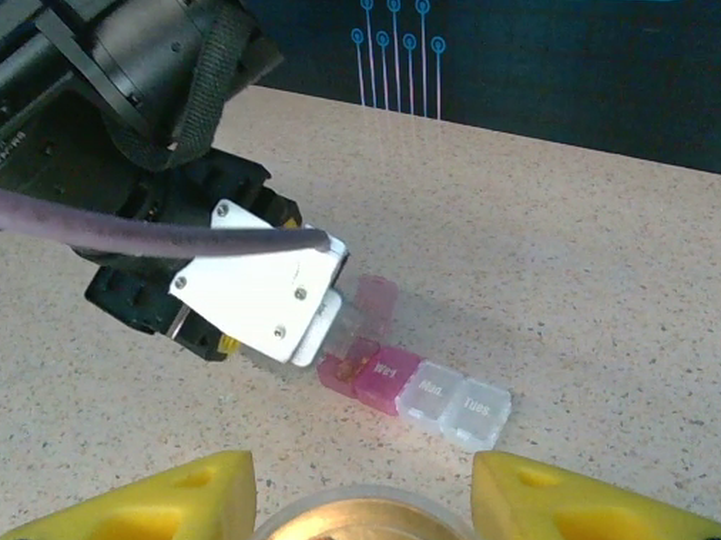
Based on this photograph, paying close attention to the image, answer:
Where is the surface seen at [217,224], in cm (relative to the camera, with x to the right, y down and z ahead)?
(-6.8, -2.2, 26.3)

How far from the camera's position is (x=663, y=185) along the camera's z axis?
0.496 m

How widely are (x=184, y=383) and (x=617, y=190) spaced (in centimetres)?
39.9

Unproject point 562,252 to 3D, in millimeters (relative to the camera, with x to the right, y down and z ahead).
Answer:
(159, -13, 441)

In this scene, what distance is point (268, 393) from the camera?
0.365m

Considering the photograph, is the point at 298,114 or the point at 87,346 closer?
the point at 87,346

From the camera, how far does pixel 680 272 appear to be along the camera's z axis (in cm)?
40.8

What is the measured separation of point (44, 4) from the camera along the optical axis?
0.176 m

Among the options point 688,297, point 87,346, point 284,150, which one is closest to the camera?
point 688,297

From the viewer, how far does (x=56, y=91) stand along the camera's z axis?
18.7 centimetres

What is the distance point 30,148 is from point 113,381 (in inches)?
9.50

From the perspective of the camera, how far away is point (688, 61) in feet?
1.535

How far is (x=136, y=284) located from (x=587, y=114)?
0.455 meters

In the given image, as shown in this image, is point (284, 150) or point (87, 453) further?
point (284, 150)

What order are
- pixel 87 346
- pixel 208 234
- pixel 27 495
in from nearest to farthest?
pixel 208 234
pixel 27 495
pixel 87 346

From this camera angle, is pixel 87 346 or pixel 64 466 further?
pixel 87 346

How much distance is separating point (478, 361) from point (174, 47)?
263 millimetres

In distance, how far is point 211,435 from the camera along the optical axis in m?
0.344

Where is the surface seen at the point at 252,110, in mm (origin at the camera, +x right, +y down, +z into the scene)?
(-143, -212, 740)

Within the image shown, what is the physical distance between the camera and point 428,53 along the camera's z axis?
615 millimetres

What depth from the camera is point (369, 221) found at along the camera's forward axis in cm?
50.6

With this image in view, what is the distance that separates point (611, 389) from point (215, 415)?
0.247 m

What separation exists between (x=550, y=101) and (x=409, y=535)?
1.837 feet
